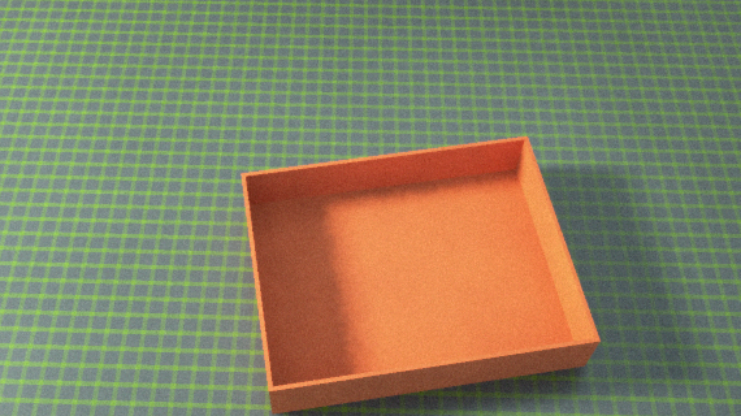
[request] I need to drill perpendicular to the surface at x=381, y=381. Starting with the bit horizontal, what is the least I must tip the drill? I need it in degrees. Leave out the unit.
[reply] 0
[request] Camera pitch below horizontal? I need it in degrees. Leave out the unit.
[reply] 58
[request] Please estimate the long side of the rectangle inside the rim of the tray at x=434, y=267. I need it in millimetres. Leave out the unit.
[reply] 142
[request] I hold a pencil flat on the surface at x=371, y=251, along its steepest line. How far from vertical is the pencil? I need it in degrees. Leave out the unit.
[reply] 90
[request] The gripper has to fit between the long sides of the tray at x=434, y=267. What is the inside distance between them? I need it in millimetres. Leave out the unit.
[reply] 109
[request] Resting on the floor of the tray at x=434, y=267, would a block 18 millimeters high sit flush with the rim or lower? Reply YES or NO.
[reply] YES.
